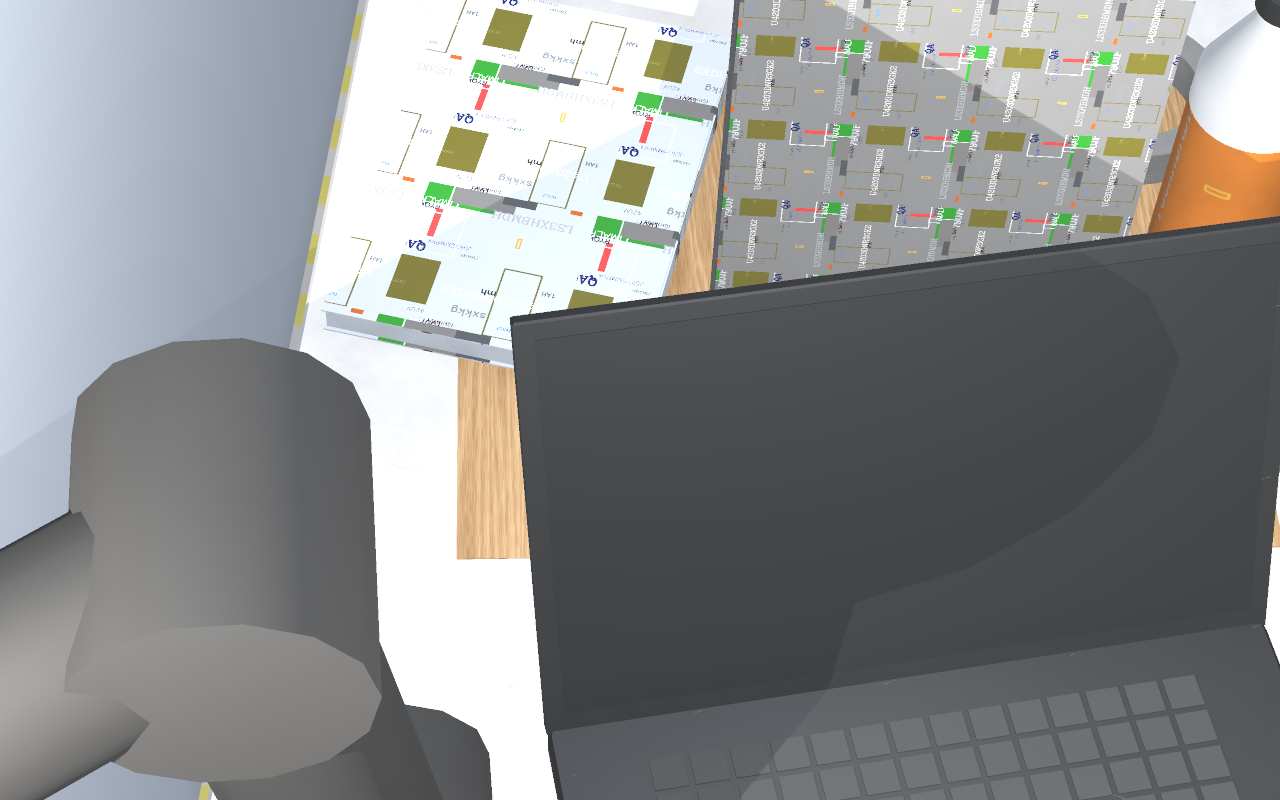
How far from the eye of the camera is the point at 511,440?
1280 mm

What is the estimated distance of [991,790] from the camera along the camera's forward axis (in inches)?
45.63

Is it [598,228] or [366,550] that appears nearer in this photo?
[366,550]

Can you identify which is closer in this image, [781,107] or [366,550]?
[366,550]

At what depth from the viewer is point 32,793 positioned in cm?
73.8

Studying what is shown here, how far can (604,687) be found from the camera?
3.814 ft

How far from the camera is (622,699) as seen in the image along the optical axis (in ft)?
3.831

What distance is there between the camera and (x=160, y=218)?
5.926ft

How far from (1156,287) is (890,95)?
14.4 cm

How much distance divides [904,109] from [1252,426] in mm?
217

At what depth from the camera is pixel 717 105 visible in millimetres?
1398

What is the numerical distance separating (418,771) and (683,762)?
1.000ft

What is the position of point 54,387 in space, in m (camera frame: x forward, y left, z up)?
(1.546, 0.357, 0.008)

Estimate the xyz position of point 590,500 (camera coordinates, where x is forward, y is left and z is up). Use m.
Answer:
(1.112, 0.022, -0.044)

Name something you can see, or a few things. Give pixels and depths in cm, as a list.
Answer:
- book (530,175): 136.3 cm

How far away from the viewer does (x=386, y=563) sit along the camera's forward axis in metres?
1.235

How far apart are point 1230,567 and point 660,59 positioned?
0.439 metres

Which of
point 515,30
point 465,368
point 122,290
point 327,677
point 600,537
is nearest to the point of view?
point 327,677
